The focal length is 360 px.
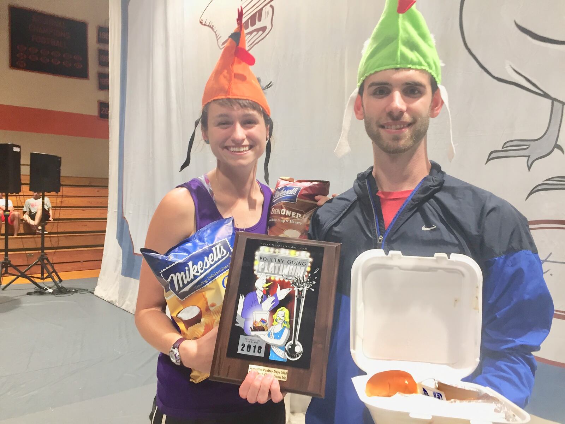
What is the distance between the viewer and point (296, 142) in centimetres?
149

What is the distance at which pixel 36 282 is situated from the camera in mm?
3861

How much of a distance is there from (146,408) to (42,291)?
2756 millimetres

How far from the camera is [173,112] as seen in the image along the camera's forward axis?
2.30 metres

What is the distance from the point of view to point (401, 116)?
68 cm

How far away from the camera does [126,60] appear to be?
2842mm

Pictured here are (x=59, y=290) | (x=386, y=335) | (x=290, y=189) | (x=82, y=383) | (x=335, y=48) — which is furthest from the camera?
(x=59, y=290)

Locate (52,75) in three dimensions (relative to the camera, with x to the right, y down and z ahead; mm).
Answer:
(-3578, -2114, 5594)

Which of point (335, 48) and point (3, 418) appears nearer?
point (335, 48)

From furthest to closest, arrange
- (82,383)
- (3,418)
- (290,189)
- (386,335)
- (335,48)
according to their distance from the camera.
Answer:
(82,383) → (3,418) → (335,48) → (290,189) → (386,335)

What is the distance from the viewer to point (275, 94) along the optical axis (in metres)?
1.56

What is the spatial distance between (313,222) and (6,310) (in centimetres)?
367

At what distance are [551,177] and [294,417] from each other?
1.13 metres

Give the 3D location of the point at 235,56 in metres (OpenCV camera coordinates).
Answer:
(-0.12, -0.38, 0.88)

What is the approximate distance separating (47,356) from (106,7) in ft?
18.4

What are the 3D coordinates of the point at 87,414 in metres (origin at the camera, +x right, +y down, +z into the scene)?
(-0.96, 0.99, 1.76)

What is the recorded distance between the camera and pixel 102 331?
2781 mm

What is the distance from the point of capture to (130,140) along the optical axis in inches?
110

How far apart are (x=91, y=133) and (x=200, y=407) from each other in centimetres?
616

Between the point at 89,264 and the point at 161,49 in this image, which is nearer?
the point at 161,49

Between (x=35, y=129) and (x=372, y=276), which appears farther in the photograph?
(x=35, y=129)

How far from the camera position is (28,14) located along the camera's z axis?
530 cm

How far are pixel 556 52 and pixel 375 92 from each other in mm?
497
